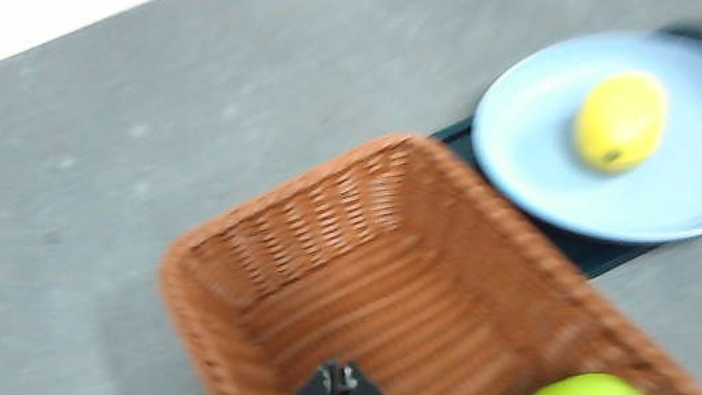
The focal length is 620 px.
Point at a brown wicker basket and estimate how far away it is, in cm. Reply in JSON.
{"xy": [385, 260], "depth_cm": 42.1}
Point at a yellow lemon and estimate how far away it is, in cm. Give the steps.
Pixel: (623, 113)
Edge pixels: (598, 169), (646, 73)
Apparent size = sqrt((646 - 598)**2 + (169 - 73)**2) = 107 px
Real size ~ 7.3 cm
Distance from the camera = focal length * real size / apparent size = 620 * 7.3 / 107 = 42.3 cm
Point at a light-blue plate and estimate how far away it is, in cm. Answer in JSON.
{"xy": [699, 183], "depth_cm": 42.4}
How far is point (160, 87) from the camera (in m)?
0.59
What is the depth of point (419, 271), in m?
0.41
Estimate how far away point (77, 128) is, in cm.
57.1
